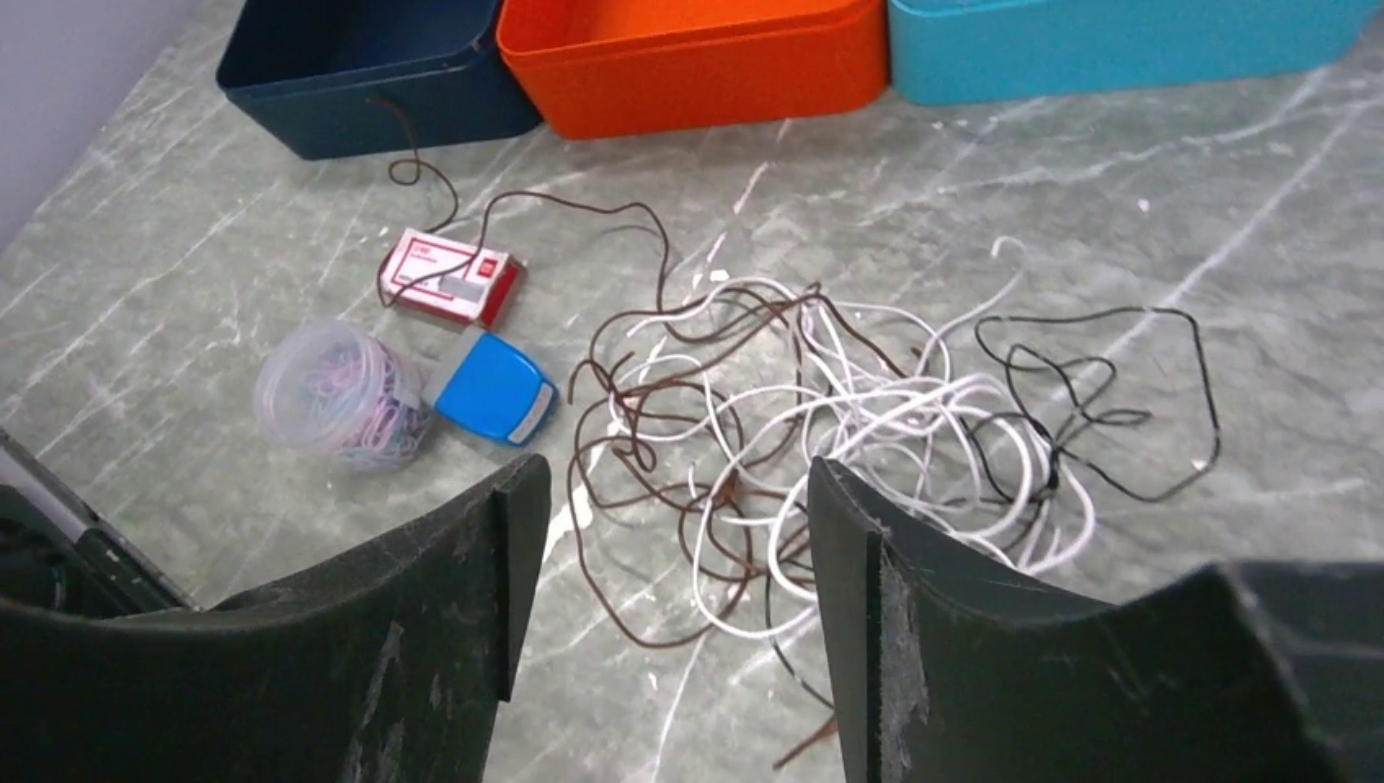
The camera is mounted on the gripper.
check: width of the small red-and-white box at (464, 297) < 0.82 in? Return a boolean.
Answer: False
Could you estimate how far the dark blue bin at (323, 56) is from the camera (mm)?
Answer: About 463 mm.
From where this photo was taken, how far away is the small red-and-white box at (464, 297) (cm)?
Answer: About 34.5 cm.
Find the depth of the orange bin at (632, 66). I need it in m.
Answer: About 0.327 m.
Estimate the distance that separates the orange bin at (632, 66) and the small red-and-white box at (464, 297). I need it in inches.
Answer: About 5.3 in.
